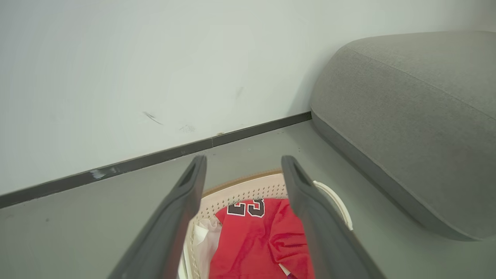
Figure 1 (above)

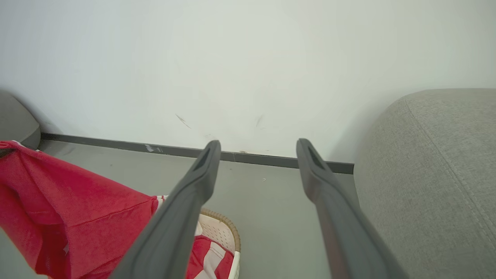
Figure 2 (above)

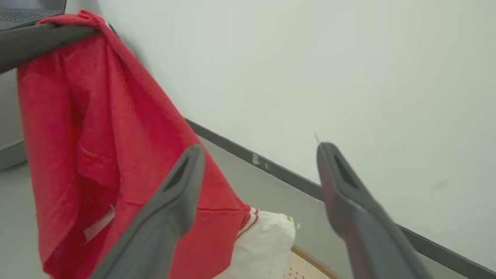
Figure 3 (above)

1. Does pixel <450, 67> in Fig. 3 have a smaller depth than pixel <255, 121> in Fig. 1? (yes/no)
yes
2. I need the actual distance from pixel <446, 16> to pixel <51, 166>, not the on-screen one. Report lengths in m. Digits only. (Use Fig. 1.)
1.457
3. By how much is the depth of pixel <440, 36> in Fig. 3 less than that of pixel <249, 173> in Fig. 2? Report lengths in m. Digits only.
0.238
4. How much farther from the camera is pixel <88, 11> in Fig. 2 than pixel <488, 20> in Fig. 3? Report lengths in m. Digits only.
0.093
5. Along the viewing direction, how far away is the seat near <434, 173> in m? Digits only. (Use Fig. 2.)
0.211
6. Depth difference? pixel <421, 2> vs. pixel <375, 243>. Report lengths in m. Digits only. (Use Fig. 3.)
0.314
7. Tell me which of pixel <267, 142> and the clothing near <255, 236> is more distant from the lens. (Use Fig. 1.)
pixel <267, 142>
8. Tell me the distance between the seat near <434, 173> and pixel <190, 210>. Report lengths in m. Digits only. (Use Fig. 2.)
0.271
